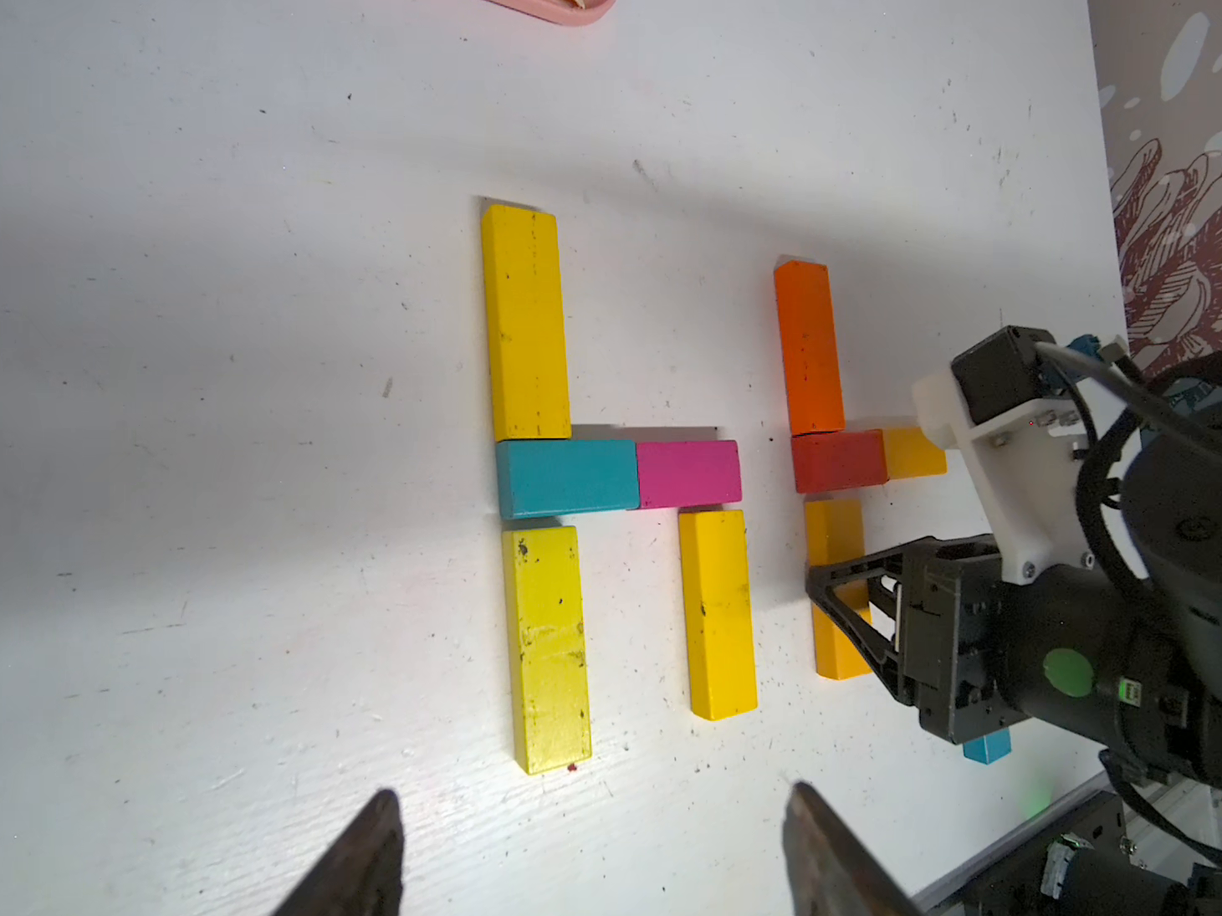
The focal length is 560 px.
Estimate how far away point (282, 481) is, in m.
0.195
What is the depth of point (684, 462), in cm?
25.8
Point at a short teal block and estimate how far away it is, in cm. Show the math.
Location: (554, 475)
Endpoints: (498, 480), (637, 470)
Size in the image = sqrt((637 - 498)**2 + (480 - 470)**2) = 139 px
Actual size ~ 6.0 cm
Distance = focal length * actual size / size in the image = 560 * 6.0 / 139 = 24.2 cm
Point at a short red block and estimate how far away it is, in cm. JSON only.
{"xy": [839, 462], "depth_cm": 30.7}
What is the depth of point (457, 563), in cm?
22.1
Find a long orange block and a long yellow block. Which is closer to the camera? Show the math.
Long orange block: pixel (800, 277), depth ~ 30.7 cm
Long yellow block: pixel (538, 552), depth ~ 22.2 cm
Compare the depths: 22.2 < 30.7
Closer: long yellow block
